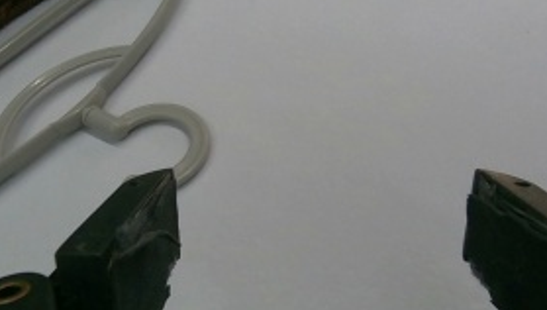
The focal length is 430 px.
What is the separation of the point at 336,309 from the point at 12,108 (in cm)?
23.3

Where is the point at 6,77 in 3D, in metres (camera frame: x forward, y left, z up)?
(0.301, 0.185, 0.054)

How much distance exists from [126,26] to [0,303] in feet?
0.98

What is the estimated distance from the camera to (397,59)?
11.05 inches

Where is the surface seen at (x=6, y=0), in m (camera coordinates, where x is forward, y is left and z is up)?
(0.329, 0.200, 0.116)

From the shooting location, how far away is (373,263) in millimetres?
198

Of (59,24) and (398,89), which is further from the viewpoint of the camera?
(59,24)

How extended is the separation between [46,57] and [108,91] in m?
0.07

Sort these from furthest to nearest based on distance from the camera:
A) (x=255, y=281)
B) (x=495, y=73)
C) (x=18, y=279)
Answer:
(x=495, y=73)
(x=255, y=281)
(x=18, y=279)

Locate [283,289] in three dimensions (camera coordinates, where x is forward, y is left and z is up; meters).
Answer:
(0.194, -0.005, -0.062)

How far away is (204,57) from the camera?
0.971 ft

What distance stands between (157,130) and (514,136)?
0.21 m

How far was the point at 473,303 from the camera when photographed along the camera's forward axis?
183mm

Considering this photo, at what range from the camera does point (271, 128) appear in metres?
0.25

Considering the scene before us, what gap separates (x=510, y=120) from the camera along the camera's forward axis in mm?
243

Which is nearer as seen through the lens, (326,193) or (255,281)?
(255,281)

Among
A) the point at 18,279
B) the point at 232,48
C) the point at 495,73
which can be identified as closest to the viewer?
the point at 18,279

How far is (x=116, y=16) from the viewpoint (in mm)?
334

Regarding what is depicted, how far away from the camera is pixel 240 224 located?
8.50 inches

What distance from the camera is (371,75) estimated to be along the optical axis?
0.27 meters

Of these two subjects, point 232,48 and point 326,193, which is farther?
point 232,48

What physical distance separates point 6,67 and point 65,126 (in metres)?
0.09

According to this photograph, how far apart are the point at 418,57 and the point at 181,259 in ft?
0.64
